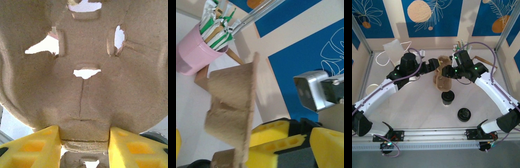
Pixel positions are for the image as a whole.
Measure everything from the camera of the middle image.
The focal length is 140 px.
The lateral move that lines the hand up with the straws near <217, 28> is 6 centimetres left.
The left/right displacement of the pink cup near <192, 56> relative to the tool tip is 14 centimetres left.
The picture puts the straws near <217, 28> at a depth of 29 centimetres.
